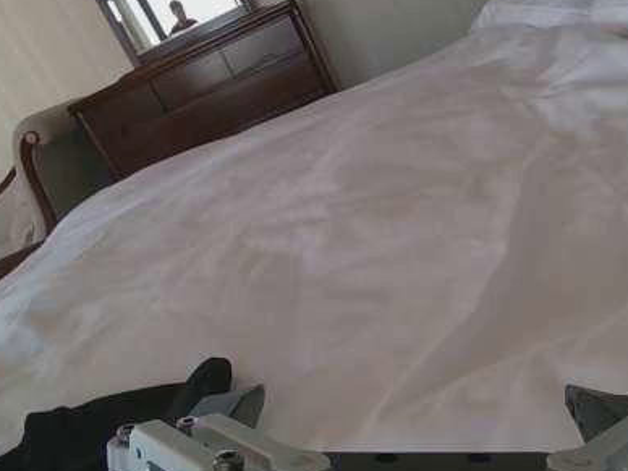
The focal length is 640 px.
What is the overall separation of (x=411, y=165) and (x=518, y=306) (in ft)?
1.008

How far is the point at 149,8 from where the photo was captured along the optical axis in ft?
10.641

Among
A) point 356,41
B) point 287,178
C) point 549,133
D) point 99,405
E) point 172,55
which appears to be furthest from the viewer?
point 356,41

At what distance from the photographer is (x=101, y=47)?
3.351 meters

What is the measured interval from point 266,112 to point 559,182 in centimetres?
257.2

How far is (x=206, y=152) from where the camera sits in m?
1.371

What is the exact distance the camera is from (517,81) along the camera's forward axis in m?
0.765

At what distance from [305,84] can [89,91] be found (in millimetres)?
1229

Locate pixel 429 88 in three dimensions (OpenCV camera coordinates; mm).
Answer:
(171, -216, 926)

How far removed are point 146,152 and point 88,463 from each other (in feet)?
9.067

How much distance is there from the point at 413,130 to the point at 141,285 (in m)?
0.353

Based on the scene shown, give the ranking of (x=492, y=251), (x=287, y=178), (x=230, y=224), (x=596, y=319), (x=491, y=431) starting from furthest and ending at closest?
1. (x=287, y=178)
2. (x=230, y=224)
3. (x=492, y=251)
4. (x=596, y=319)
5. (x=491, y=431)

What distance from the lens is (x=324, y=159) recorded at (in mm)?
823

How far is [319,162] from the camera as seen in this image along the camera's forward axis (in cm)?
83.3

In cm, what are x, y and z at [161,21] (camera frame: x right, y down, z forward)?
(-74.8, -105.6, 326.0)

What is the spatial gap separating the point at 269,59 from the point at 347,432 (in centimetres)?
270.9

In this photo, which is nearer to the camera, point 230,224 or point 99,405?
point 99,405

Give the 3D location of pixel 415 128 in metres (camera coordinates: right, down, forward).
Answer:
(0.120, -0.126, 0.747)

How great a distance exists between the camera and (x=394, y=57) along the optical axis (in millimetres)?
3265

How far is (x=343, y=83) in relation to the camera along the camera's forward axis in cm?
332.1

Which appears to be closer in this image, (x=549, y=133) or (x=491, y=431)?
(x=491, y=431)

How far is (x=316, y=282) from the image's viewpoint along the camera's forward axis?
1.689 feet

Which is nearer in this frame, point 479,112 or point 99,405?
point 99,405
